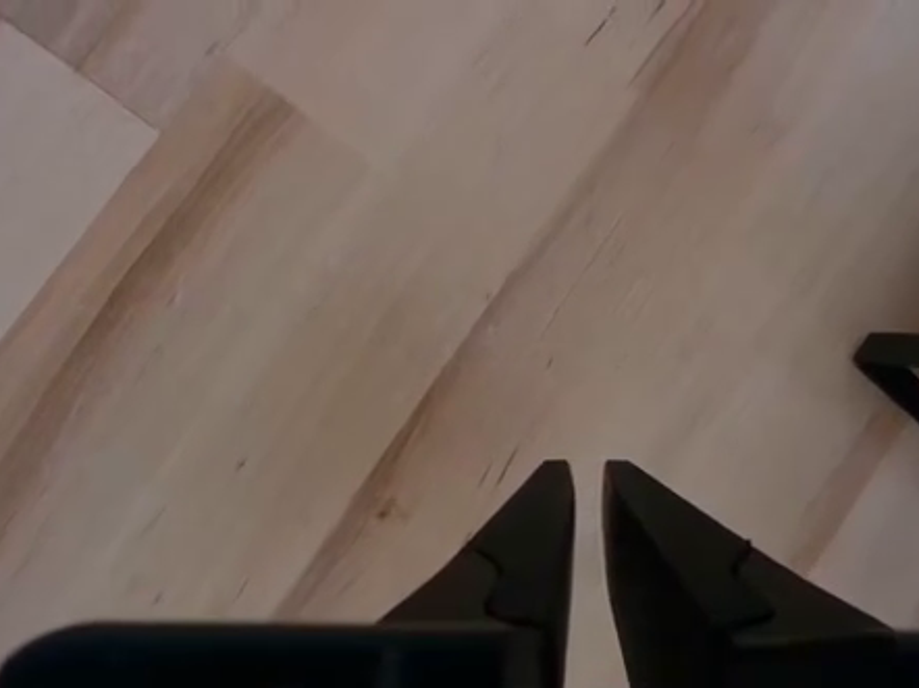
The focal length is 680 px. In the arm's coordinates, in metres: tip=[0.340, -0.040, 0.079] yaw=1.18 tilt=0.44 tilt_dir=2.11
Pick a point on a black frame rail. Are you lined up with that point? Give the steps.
Black frame rail: at (899, 356)
Spot straight below the gripper: (480, 448)
Offset right in the picture ~ 0.125 m
Offset up in the picture ~ 0.027 m
Picture right, in the arm's axes = (cos(yaw), sin(yaw)) = (cos(1.18), sin(1.18)) = (0.381, 0.925)
Picture up, in the arm's axes = (-sin(yaw), cos(yaw)) = (-0.925, 0.381)
Move = offset right * picture right + offset up * picture up = 0.125 * (0.381, 0.925) + 0.027 * (-0.925, 0.381) = (0.023, 0.126) m
Target = tip + move = (0.340, -0.040) + (0.023, 0.126) = (0.363, 0.086) m
Length of the move = sqrt(0.023**2 + 0.126**2) = 0.128 m
Lined up (within 0.02 m)? 0.128 >= 0.02, so no
